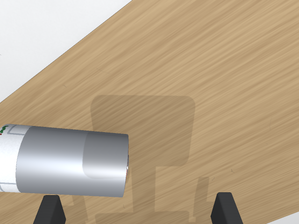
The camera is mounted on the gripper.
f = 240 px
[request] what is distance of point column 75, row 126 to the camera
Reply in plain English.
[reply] Its depth is about 13.1 cm.
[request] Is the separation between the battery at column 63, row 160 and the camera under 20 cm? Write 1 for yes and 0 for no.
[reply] 1
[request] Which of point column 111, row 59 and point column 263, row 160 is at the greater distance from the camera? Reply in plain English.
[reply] Point column 263, row 160 is more distant.
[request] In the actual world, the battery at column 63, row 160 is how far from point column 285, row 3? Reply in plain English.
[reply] roughly 11.9 cm
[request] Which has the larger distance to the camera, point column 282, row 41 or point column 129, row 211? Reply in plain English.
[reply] Point column 129, row 211, it's more distant.
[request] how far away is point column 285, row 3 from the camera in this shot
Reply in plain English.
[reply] I'd say 10.1 cm.
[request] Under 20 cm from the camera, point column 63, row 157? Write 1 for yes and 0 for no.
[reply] 1
